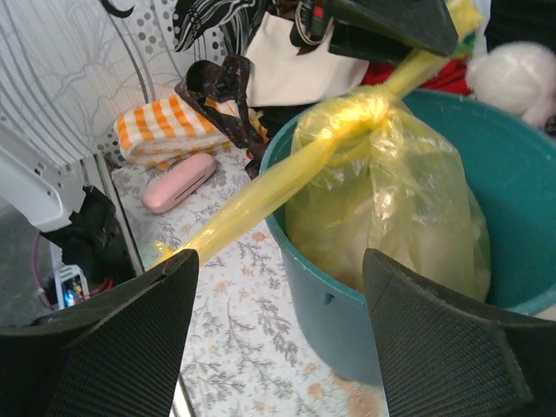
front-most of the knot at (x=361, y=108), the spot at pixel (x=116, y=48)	knot at (x=361, y=108)
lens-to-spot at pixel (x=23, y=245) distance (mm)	599
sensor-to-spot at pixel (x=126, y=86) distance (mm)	711
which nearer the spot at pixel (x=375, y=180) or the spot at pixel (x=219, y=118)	spot at pixel (x=375, y=180)
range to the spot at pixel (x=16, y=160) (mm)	362
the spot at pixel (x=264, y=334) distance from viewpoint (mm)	464
